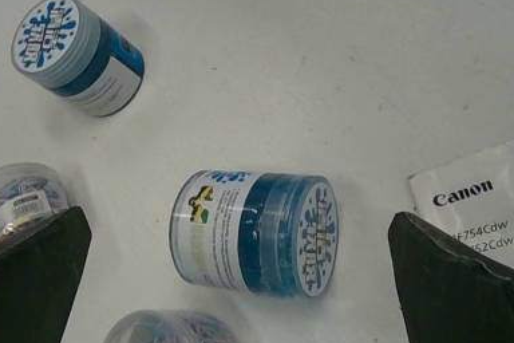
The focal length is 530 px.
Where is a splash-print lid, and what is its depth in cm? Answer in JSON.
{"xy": [55, 38], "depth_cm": 35.0}
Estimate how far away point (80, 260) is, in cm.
14.5
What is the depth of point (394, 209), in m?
0.289
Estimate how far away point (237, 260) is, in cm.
25.2
